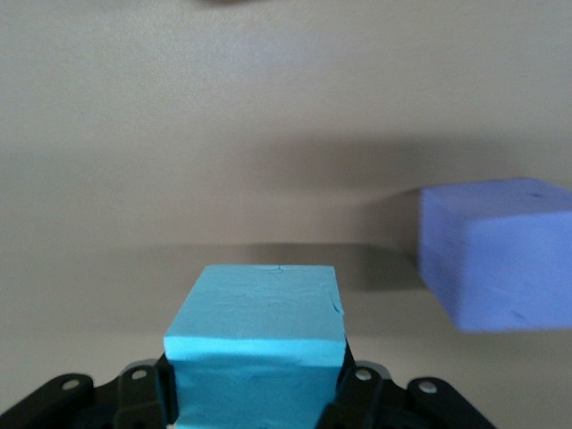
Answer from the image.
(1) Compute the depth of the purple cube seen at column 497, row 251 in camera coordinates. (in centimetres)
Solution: Somewhere near 15.8cm.
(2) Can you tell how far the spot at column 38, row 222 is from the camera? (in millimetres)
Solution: It's about 238mm away.
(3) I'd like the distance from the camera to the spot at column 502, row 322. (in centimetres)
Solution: It's roughly 16.9cm from the lens.
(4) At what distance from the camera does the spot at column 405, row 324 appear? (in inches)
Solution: The spot at column 405, row 324 sits about 9.6in away.
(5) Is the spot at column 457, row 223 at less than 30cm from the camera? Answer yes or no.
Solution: Yes.
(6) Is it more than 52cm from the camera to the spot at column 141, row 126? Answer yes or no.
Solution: No.
